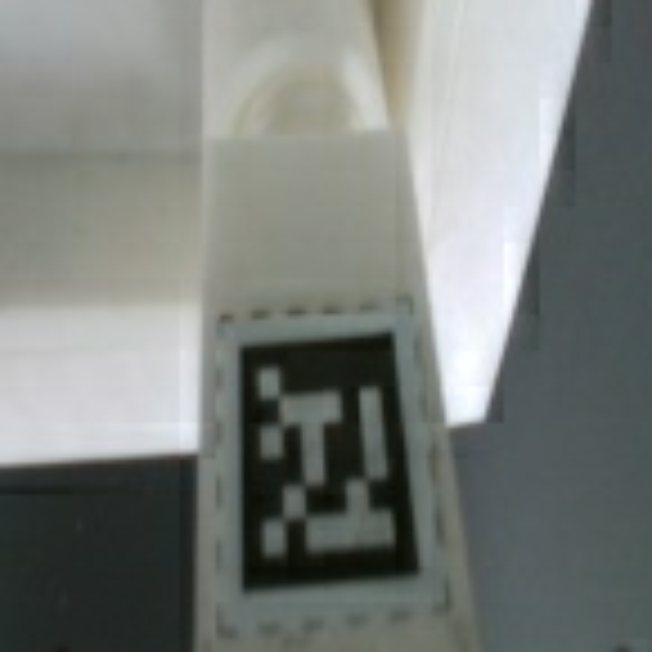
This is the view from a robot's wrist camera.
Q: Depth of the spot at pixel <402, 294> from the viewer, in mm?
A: About 96 millimeters from the camera.
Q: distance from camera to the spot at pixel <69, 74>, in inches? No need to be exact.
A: Around 6 inches.
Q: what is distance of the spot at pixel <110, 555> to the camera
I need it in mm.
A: It's about 216 millimeters away.
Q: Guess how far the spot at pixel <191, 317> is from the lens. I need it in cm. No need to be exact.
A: About 14 centimeters from the camera.
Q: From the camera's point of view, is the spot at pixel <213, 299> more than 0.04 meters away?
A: Yep.
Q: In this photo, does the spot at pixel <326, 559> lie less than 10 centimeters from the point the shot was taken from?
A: Yep.
